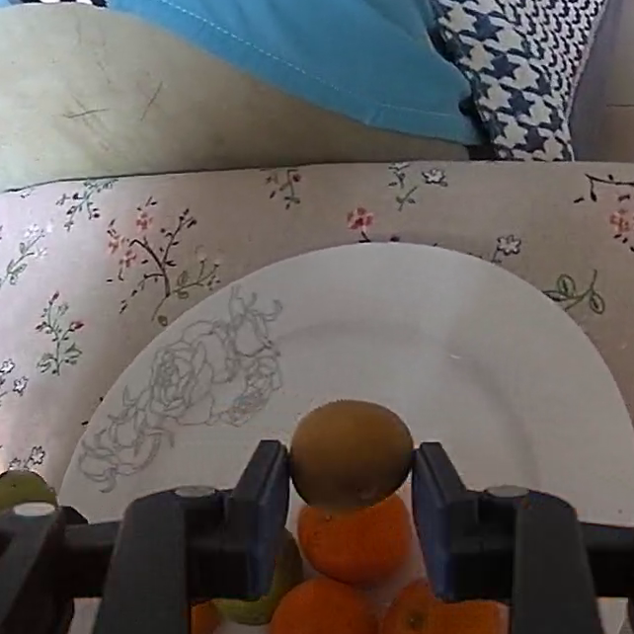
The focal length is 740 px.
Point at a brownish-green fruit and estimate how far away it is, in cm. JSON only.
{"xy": [353, 449], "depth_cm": 13.7}
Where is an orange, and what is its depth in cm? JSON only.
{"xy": [319, 623], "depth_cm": 18.2}
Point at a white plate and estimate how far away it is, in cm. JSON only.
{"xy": [490, 373], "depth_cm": 23.0}
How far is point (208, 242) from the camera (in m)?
0.327
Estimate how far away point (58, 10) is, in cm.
29.7
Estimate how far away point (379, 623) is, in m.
0.198
